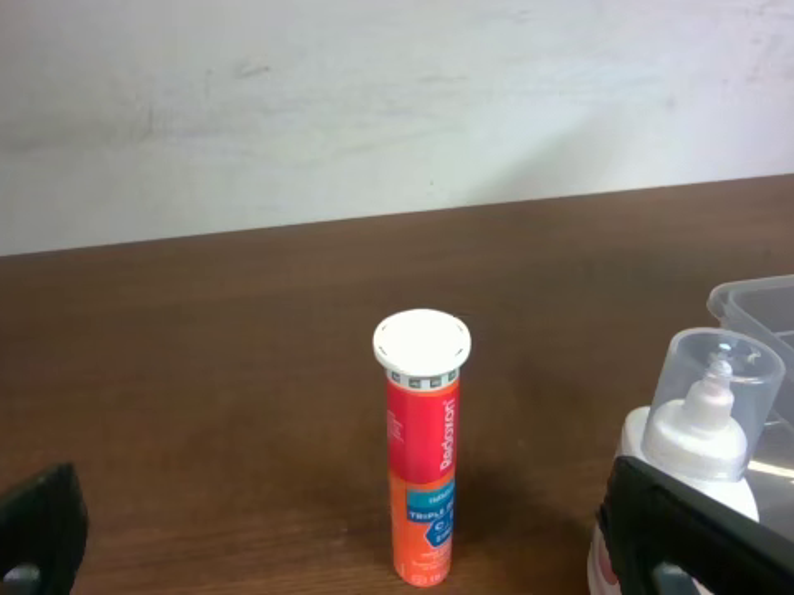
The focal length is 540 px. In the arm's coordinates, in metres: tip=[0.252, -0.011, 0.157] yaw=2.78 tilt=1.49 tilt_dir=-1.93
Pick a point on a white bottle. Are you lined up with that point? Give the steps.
White bottle: at (690, 435)
Where the gripper would land, going straight down: below the image
Offset right in the image ≈ 0.116 m
Offset up in the image ≈ 0.071 m
Image right, in the arm's axes = (cos(yaw), sin(yaw)) = (cos(2.78), sin(2.78)) = (-0.935, 0.354)
Image up, in the arm's axes = (-sin(yaw), cos(yaw)) = (-0.354, -0.935)
Move = offset right × image right + offset up × image up = 0.116 × (-0.935, 0.354) + 0.071 × (-0.354, -0.935) = (-0.134, -0.025) m
Goal = tip + move = (0.252, -0.011) + (-0.134, -0.025) = (0.118, -0.036) m
Distance to move = √((-0.134)² + (-0.025)²) = 0.136 m
Lined up (within 0.02 m)? 0.136 ≥ 0.02, so no
